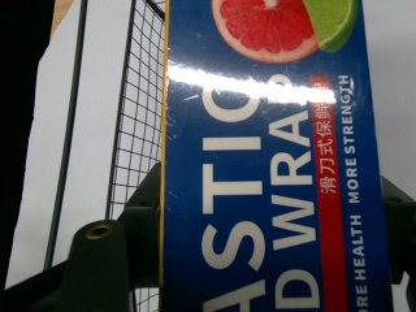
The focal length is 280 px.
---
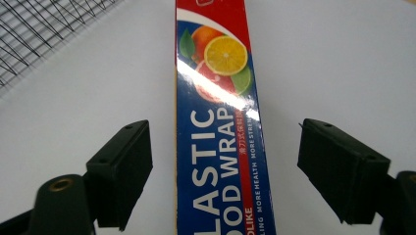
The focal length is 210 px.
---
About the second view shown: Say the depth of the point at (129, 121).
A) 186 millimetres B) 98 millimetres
A) 186 millimetres
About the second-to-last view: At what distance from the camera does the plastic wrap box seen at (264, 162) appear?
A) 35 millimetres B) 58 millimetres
B) 58 millimetres
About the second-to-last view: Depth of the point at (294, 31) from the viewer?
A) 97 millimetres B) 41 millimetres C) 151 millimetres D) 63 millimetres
D) 63 millimetres
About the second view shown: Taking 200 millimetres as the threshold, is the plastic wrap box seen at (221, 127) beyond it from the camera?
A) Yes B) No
B) No
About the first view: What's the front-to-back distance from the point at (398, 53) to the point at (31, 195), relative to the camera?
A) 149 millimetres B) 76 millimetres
A) 149 millimetres
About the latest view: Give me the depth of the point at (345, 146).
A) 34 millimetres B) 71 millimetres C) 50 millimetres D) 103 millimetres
B) 71 millimetres
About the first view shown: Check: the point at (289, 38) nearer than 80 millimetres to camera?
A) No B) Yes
B) Yes
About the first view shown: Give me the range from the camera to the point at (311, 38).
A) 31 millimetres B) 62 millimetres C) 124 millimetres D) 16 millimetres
B) 62 millimetres
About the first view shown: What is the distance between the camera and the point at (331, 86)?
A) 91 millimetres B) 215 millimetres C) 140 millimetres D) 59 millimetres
D) 59 millimetres
